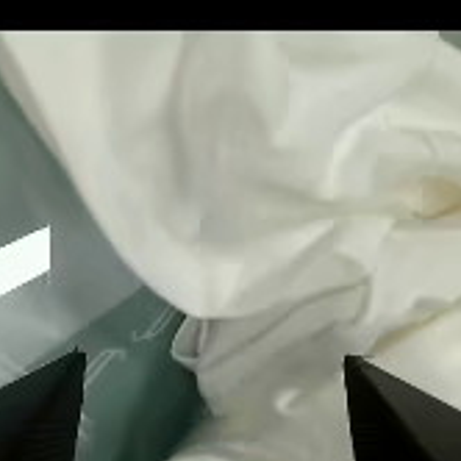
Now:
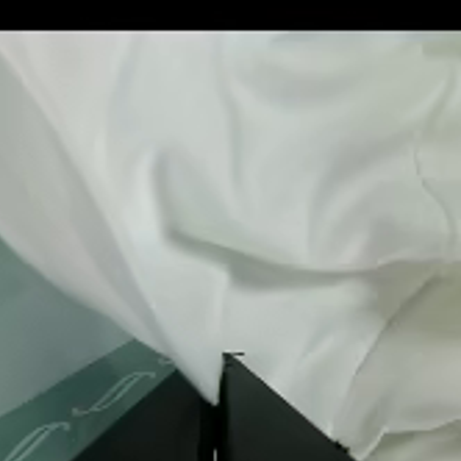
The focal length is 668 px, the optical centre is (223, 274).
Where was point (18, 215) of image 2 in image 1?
[62, 127]
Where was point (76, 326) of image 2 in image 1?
[83, 273]
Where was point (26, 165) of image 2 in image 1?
[78, 71]
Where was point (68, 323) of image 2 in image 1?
[77, 269]
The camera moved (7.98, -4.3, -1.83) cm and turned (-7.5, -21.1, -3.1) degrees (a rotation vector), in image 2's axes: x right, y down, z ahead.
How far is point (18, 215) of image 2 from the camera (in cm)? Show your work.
Same point in image 1: (62, 127)
Lens distortion: small
With the camera's turn undone = (62, 127) rotated by (7.5, 21.1, 3.1) degrees = (321, 33)
Shift in x = 321 - 18 = 303 px
Pixels from centre = 321 - 223 = 98 px
Depth = (focal length * move right - pixels from centre * move ahead) / shift = (668 * 7.98 - 98 * (-1.83)) / 303 = (5330.64 - (-179.34)) / 303 = 5509.98 / 303 = 18.2 cm
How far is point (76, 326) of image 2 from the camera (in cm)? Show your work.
Same point in image 1: (83, 273)
Lens distortion: small
With the camera's turn undone = (83, 273) rotated by (7.5, 21.1, 3.1) degrees = (335, 184)
Shift in x = 335 - 76 = 259 px
Pixels from centre = 335 - 223 = 112 px
Depth = (focal length * move right - pixels from centre * move ahead) / shift = (668 * 7.98 - 112 * (-1.83)) / 259 = (5330.64 - (-204.96)) / 259 = 5535.6 / 259 = 21.4 cm
